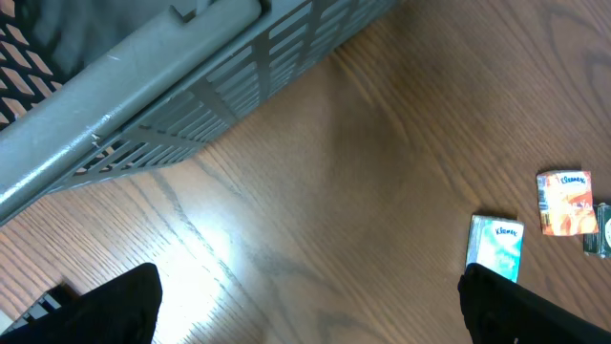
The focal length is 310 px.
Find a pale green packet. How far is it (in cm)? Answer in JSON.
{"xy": [497, 233], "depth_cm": 34.4}
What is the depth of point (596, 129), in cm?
39.1
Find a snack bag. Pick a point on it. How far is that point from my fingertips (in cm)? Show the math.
Where the fingertips would meet: at (304, 282), depth ≈ 9.5 cm
Snack bag: at (565, 185), depth ≈ 35.4 cm
Ahead = object depth - fingertip depth = 35.4 - 9.5 = 25.9 cm
Right of the fingertips ≈ 29.9 cm
Down from the fingertips ≈ -1.9 cm
Distance = √(ahead² + right² + down²) = √(25.9² + 29.9² + (-1.9)²) = 39.6 cm
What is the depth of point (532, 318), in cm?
6.3
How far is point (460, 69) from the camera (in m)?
0.38
